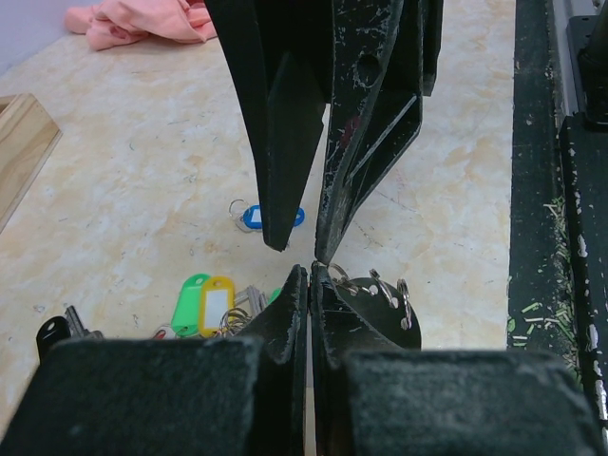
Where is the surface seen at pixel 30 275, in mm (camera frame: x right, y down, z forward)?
(-221, 37, 291)

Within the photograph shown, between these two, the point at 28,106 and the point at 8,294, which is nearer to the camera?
the point at 8,294

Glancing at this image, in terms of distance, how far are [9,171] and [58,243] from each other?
104mm

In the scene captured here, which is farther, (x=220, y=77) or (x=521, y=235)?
(x=220, y=77)

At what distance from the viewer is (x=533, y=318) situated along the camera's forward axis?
9.09 inches

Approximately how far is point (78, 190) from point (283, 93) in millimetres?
302

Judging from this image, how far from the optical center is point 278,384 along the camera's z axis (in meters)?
0.047

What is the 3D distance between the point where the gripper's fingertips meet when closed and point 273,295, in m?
0.105

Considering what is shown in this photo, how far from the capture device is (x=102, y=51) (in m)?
0.564

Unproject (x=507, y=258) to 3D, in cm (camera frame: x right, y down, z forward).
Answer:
(13.1, 2.0, 24.2)

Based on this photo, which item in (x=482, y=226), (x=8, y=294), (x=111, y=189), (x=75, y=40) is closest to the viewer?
(x=482, y=226)

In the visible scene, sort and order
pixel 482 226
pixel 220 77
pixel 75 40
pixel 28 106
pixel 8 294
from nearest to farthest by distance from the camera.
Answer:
1. pixel 482 226
2. pixel 8 294
3. pixel 28 106
4. pixel 220 77
5. pixel 75 40

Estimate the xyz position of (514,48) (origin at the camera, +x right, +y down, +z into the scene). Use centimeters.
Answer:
(22.7, -19.8, 40.5)

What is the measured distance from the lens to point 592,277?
0.223 m

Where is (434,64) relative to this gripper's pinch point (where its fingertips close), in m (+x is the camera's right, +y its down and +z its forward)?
(0.052, -0.088, 0.005)

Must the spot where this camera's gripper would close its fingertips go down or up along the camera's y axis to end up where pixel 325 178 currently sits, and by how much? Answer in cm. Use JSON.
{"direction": "up", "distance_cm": 3.8}

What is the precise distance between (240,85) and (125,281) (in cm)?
20.1

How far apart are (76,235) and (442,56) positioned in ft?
1.358

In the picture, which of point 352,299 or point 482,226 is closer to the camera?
point 352,299

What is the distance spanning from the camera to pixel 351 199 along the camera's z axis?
0.158 m

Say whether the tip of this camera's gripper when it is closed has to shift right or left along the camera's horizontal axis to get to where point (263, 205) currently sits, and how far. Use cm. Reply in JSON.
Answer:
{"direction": "left", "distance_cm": 2.0}

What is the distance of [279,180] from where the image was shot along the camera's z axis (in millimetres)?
150

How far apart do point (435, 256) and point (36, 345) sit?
10.97 inches

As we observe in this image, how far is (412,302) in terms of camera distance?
232 millimetres

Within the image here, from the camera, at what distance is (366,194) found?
0.167 metres

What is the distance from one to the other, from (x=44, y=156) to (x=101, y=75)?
0.591ft

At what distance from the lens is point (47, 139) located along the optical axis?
39.8cm
